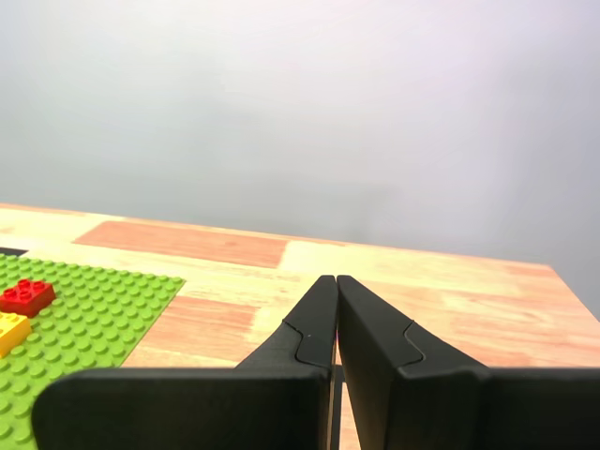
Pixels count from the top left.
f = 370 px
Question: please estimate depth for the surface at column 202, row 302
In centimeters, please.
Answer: 39.5 cm.

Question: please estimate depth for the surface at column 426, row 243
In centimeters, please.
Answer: 108.3 cm.

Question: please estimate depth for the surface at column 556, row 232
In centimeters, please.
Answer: 101.1 cm.

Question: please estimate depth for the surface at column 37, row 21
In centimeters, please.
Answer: 94.9 cm.

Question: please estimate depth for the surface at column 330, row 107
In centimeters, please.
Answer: 95.6 cm.

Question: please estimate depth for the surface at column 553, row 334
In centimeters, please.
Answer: 37.5 cm.

